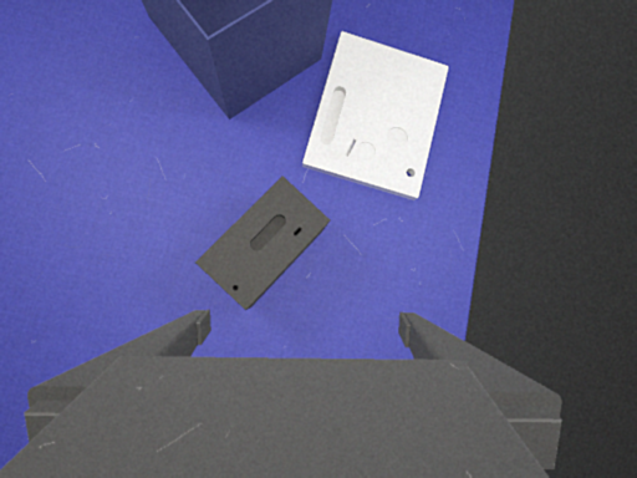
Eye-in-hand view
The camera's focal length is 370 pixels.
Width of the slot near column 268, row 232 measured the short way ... 0.5 inches
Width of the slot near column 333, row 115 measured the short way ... 0.6 inches
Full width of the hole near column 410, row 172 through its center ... 0.5 inches
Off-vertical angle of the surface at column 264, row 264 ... 90°
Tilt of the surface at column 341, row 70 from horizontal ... 0°
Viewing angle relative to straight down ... 11°
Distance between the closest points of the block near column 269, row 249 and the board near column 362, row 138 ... 1.7 inches
